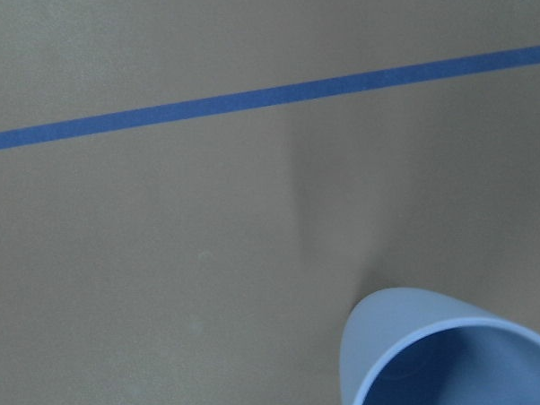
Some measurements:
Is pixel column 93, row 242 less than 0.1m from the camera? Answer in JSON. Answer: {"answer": false}
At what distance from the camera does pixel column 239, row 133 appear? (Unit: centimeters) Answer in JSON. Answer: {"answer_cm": 23.9}
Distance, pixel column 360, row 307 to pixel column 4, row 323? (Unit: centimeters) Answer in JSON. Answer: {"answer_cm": 20.9}
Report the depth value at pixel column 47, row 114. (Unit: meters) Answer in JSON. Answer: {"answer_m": 0.245}
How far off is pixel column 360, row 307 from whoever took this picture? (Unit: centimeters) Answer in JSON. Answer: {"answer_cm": 22.8}
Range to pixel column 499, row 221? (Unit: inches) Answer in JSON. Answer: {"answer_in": 9.1}
